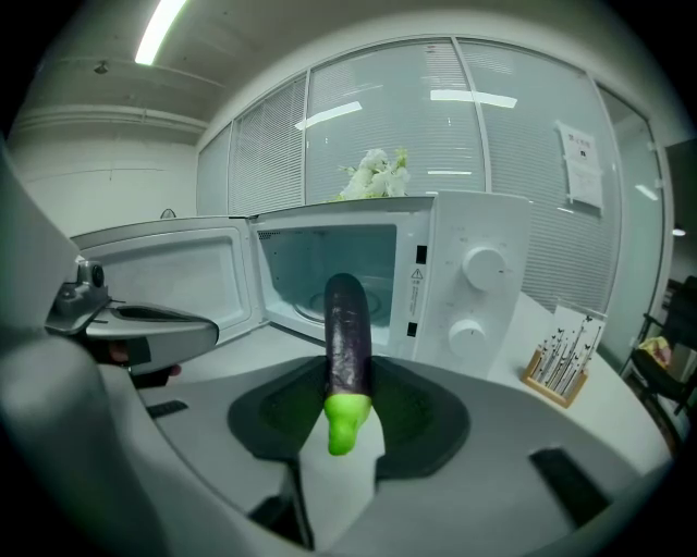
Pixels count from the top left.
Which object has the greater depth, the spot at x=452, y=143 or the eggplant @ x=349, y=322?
The spot at x=452, y=143
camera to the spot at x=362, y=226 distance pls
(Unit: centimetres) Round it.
22 cm
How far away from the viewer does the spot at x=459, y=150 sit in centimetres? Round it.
61 cm
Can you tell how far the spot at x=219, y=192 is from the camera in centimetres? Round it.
148 cm
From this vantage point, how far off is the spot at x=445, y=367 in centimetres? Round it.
17 cm
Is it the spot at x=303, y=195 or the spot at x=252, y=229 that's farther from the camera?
The spot at x=303, y=195
